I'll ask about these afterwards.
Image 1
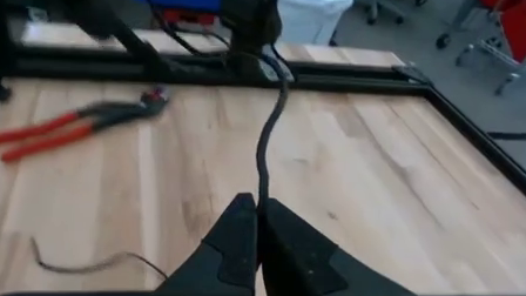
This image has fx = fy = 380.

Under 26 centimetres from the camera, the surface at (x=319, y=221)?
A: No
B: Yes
A
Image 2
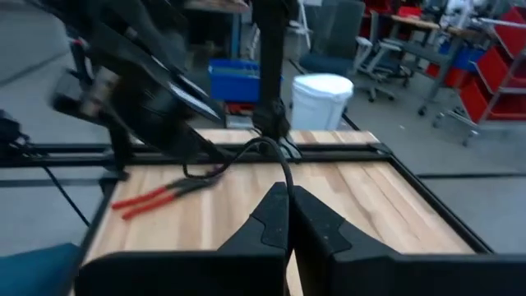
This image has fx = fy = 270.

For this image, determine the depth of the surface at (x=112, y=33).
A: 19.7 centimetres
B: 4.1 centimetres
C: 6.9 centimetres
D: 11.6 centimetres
A
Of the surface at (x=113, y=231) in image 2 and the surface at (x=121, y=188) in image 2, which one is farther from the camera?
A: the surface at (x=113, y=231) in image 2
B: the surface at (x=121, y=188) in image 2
B
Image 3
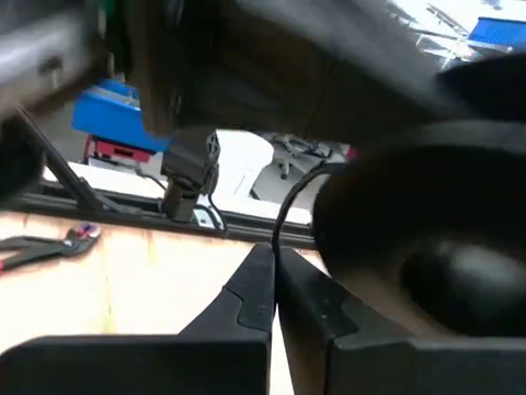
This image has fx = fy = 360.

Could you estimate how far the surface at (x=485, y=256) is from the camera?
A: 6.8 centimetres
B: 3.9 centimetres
A
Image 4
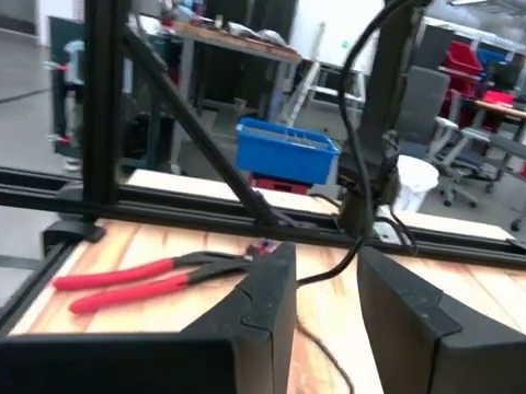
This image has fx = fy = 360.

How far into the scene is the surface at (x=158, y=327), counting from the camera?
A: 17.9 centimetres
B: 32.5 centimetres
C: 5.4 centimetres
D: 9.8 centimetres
B
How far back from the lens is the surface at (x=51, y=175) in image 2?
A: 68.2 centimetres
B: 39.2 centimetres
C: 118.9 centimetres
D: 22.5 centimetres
A
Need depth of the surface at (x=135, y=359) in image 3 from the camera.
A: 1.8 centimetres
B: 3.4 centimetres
B
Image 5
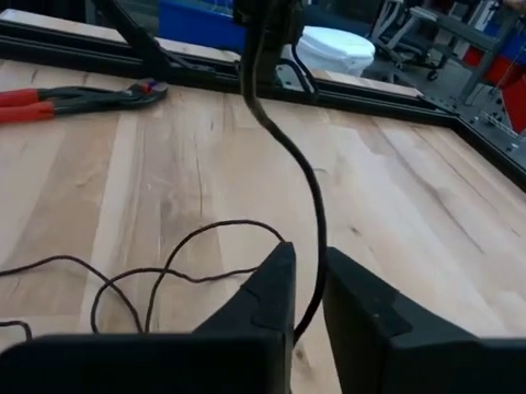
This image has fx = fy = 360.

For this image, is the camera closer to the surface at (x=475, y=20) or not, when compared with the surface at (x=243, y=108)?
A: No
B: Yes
A
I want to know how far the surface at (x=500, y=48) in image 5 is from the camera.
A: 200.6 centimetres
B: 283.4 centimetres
B
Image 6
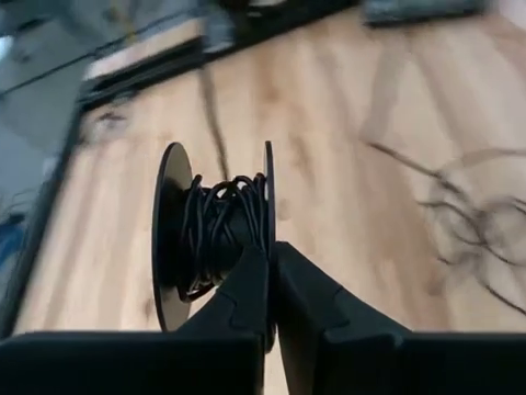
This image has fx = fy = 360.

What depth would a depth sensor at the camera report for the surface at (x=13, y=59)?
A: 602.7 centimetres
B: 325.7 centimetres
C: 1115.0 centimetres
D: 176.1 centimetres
B
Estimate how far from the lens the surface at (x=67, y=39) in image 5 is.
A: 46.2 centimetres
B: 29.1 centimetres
A
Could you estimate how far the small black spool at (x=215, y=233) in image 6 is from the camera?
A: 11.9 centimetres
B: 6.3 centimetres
A
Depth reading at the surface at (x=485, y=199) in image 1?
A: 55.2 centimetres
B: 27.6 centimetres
A
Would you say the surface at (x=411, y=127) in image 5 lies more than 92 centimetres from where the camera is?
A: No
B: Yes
A
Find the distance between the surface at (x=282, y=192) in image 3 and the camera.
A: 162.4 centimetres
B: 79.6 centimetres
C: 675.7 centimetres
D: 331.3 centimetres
D
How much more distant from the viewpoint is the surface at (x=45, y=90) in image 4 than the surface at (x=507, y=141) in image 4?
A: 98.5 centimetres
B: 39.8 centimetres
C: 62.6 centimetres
C
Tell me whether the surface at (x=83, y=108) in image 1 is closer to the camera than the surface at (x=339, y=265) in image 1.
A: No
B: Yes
A
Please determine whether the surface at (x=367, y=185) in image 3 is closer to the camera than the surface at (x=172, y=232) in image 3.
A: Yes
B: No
A
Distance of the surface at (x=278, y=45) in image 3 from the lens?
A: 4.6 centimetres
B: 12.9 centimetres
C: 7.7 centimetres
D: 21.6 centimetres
C
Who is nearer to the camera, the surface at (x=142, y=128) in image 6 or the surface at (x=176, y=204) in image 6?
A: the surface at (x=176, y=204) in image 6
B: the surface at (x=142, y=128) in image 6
A
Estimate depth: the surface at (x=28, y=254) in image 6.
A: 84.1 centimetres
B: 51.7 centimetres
B
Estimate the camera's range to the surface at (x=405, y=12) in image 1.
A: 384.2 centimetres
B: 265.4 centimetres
A
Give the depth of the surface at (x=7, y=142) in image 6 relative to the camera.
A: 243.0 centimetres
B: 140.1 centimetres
A
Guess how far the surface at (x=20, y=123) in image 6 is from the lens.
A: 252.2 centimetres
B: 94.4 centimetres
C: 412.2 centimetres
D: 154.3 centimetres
A
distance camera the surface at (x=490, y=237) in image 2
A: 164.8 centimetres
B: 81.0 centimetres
A
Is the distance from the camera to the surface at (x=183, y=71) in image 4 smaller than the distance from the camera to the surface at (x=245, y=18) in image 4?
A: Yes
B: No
A
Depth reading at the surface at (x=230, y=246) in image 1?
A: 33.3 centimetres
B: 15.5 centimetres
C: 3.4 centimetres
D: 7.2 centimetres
D
